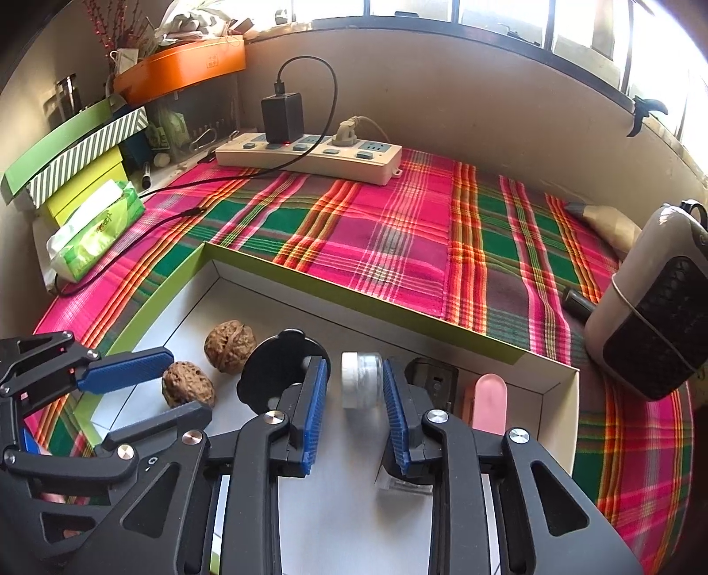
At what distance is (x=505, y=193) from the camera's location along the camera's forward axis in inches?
11.27

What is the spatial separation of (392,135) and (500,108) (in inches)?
6.99

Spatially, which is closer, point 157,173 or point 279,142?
point 279,142

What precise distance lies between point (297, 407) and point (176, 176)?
1.357 feet

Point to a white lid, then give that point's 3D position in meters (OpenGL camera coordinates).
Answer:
[360, 381], at (0.003, -0.035, -0.109)

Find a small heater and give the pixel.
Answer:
(654,305)

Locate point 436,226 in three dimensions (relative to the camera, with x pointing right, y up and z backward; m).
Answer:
(0.075, 0.063, -0.230)

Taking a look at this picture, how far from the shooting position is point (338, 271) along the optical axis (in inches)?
7.48

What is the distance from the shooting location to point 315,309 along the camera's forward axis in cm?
15.8

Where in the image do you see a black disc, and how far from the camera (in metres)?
[278,369], 0.116 metres

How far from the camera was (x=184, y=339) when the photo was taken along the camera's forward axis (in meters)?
0.15

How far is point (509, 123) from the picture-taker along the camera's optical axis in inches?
11.16

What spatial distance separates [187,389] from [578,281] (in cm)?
31.4

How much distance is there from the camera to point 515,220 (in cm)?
24.8

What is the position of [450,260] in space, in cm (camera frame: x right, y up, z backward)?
(7.7, 2.8, -20.2)

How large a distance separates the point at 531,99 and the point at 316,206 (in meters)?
0.34

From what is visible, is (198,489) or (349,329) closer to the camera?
(198,489)

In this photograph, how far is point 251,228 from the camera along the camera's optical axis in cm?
22.5

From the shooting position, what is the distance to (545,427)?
108 millimetres

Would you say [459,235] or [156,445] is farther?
[459,235]

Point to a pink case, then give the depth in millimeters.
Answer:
[488,403], 106 millimeters
